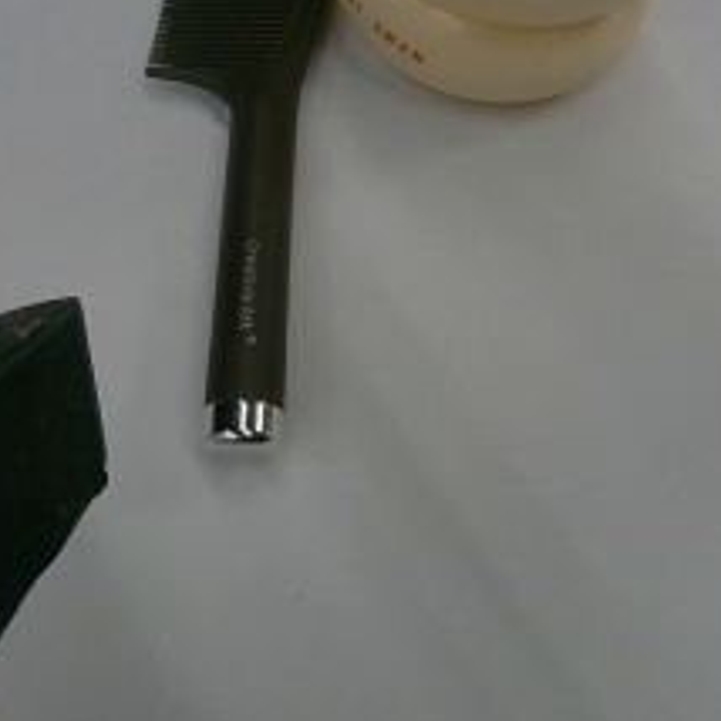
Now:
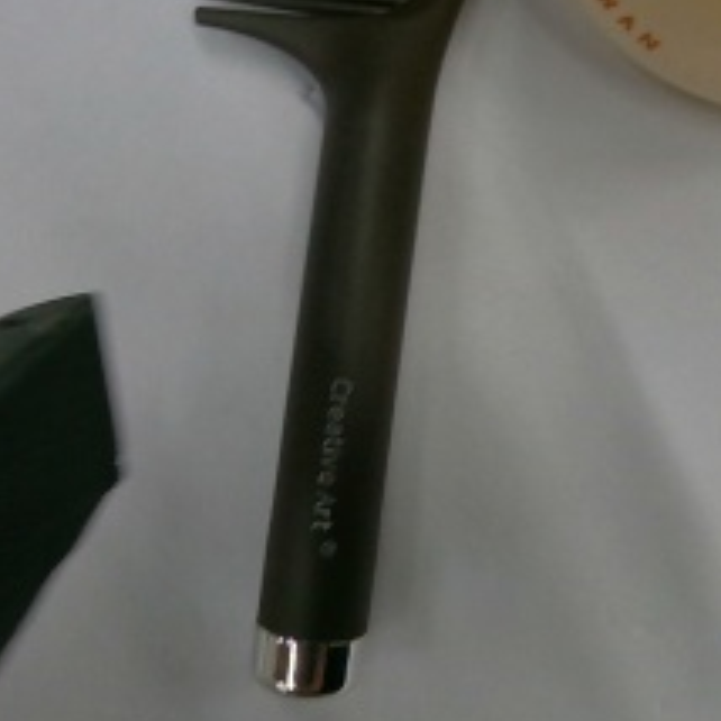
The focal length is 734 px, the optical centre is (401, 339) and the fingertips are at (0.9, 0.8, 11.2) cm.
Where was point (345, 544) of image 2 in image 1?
[263, 337]
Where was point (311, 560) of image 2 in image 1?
[240, 348]
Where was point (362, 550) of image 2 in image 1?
[275, 344]
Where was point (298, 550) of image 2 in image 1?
[231, 344]
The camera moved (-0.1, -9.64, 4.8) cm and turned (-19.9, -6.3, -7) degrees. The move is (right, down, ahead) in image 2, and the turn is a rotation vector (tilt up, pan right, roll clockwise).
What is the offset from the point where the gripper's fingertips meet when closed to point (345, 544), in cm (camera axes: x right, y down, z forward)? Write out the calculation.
Same point in image 1: (263, 337)
Lens distortion: small
With the camera's turn undone = (263, 337) rotated by (19.9, 6.3, 7) degrees = (357, 60)
Disparity in y = 60 - 544 = -484 px
Pixels from centre = 60 - 339 = -279 px
Depth = (focal length * move down - pixels from centre * move ahead) / disparity = (734 * (-9.64) - (-279) * 4.8) / (-484) = (-7075.76 - (-1339.2)) / (-484) = -5736.56 / (-484) = 11.9 cm
Right of the camera = (x - centre x) * depth / focal length = (345 - 401) * 11.9 / 734 = -0.9 cm
Down from the camera = (y - centre y) * depth / focal length = (544 - 339) * 11.9 / 734 = 3.3 cm
From the fingertips = (right, down, depth) - fingertips = (-0.9, 3.3, 11.9) - (0.9, 0.8, 11.2) = (-1.8, 2.5, 0.7) cm
Is that point where the fingertips would close? no
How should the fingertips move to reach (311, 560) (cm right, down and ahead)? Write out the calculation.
Same point in image 1: (240, 348)
Lens distortion: small
With the camera's turn undone = (240, 348) rotated by (19.9, 6.3, 7) degrees = (332, 70)
Disparity in y = 70 - 560 = -490 px
Pixels from centre = 70 - 339 = -269 px
Depth = (focal length * move down - pixels from centre * move ahead) / disparity = (734 * (-9.64) - (-269) * 4.8) / (-490) = (-7075.76 - (-1291.2)) / (-490) = -5784.56 / (-490) = 11.8 cm
Right of the camera = (x - centre x) * depth / focal length = (311 - 401) * 11.8 / 734 = -1.4 cm
Down from the camera = (y - centre y) * depth / focal length = (560 - 339) * 11.8 / 734 = 3.6 cm
From the fingertips = (right, down, depth) - fingertips = (-1.4, 3.6, 11.8) - (0.9, 0.8, 11.2) = (-2.3, 2.8, 0.6) cm
Is that point where the fingertips would close? no
